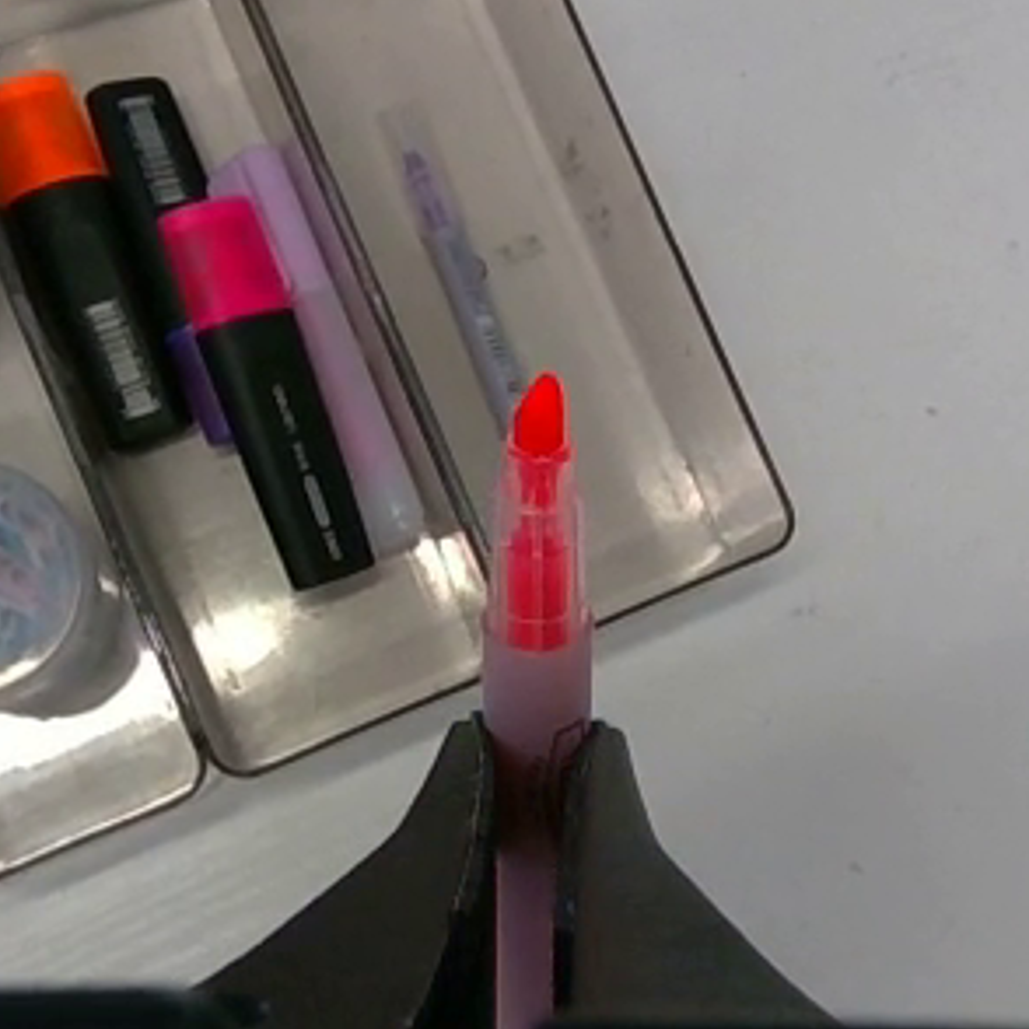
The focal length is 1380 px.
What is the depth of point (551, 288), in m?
0.410
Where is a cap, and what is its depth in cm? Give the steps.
Position in the image: (33, 134)
Endpoints: (17, 79), (47, 187)
Apparent span = sqrt((47 - 17)**2 + (187 - 79)**2) = 112 px
Physical span ~ 3.2 cm
Distance from the camera = focal length * physical span / apparent span = 1380 * 3.2 / 112 = 39.4 cm
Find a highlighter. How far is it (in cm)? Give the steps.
Position in the image: (222, 250)
Endpoints: (204, 205), (329, 584)
Apparent span = sqrt((329 - 204)**2 + (584 - 205)**2) = 399 px
Physical span ~ 10.5 cm
Distance from the camera = focal length * physical span / apparent span = 1380 * 10.5 / 399 = 36.3 cm
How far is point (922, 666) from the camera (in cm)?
41.8
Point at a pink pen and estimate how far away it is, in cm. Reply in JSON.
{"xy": [540, 614], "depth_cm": 12.9}
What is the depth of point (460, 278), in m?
0.396
